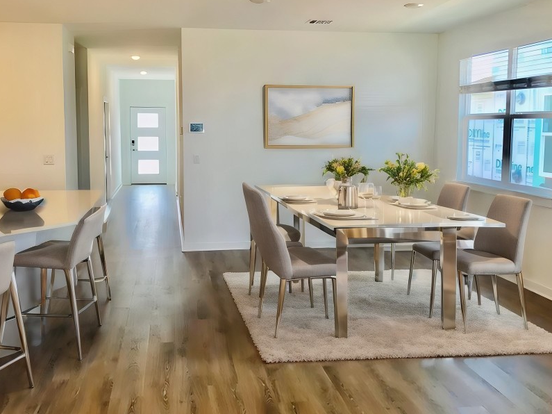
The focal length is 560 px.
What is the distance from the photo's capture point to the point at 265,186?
5.14 m

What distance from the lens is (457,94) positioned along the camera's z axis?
5.94 metres

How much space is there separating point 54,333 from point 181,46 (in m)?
3.43

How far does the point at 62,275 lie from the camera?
4.42 metres

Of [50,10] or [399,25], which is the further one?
[399,25]

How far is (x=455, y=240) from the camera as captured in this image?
3.53 metres

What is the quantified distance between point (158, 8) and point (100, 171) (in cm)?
456

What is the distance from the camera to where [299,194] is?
463cm

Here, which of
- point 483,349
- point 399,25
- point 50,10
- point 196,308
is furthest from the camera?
point 399,25

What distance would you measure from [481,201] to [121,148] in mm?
9729

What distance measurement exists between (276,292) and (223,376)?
1.54 m

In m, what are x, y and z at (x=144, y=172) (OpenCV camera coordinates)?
(-3.32, -0.86, 13.89)

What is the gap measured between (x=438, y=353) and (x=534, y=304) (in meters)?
1.48

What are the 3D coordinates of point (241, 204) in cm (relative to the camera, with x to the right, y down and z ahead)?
(-38, -3, 618)

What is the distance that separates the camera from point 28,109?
5.53 m

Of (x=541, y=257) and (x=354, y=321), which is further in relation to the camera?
(x=541, y=257)

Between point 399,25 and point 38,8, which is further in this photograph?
point 399,25

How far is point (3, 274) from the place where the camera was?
99.7 inches

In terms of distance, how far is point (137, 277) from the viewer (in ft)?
16.1

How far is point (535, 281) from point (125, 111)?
11.0 meters

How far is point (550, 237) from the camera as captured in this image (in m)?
4.56

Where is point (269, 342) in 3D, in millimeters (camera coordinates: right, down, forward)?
(-44, 822, 3414)

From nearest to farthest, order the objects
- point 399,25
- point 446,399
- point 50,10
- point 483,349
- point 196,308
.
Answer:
point 446,399 < point 483,349 < point 196,308 < point 50,10 < point 399,25
